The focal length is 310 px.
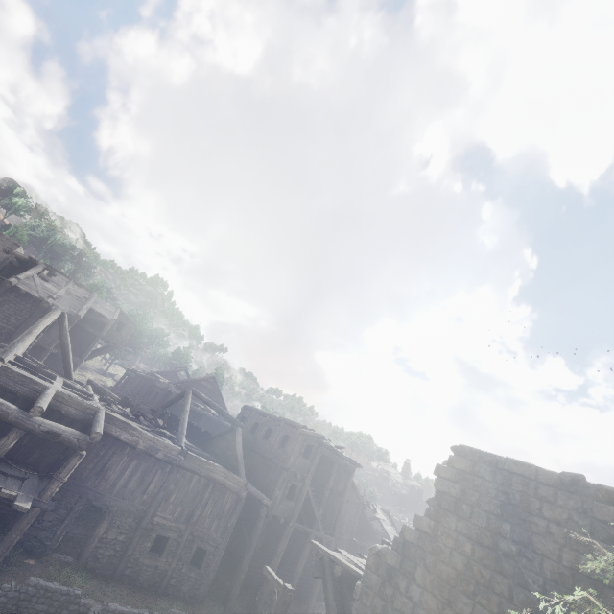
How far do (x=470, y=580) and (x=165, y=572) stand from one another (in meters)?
14.9

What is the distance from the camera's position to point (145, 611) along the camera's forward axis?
477 inches

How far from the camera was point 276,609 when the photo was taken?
30.1ft

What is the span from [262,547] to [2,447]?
58.4 ft

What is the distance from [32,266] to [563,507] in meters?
40.2

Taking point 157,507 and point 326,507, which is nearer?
point 157,507

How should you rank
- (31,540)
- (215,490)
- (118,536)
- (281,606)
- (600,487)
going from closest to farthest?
(600,487) → (281,606) → (31,540) → (118,536) → (215,490)

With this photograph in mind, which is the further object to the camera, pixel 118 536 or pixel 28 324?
pixel 28 324

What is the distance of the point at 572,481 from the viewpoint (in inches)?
316

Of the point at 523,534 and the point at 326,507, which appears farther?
the point at 326,507

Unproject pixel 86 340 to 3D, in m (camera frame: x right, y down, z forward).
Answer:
(-21.10, 3.17, 29.42)

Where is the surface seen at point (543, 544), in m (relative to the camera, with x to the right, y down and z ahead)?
(5.95, 5.98, 7.73)

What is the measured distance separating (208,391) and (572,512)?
34606 mm

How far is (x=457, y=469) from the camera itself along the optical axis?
32.1ft

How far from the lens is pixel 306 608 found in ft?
69.8

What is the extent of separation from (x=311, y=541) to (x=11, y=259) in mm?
32676

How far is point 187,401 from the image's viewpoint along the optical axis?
20.5 meters

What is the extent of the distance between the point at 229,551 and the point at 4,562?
14.8 meters

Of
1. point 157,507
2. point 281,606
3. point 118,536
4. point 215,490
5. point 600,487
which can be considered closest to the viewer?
point 600,487

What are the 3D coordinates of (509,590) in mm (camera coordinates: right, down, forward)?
(5029, 7027, 7609)

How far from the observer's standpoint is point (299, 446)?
2209cm

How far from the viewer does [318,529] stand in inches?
885

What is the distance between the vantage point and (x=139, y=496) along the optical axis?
49.8 feet
